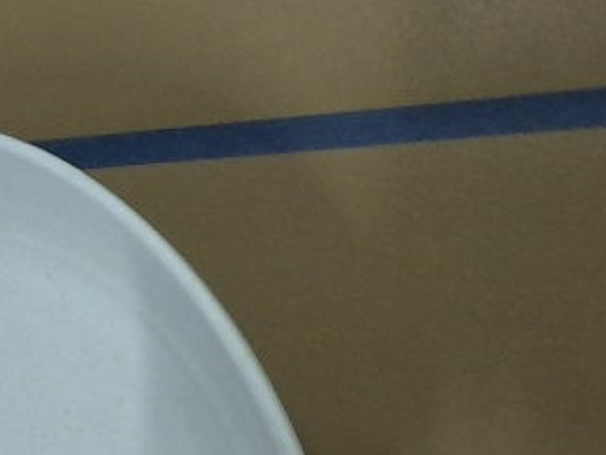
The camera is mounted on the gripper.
Input: is the surface at column 555, row 207 more distant from the lens than the surface at column 29, row 72
Write 1 for yes and 0 for no.
Output: 0
